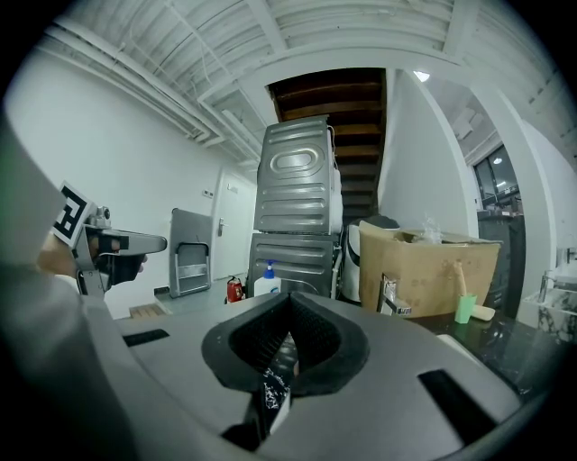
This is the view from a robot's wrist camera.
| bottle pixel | (267, 282) |
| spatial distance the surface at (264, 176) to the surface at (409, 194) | 132.1cm. |
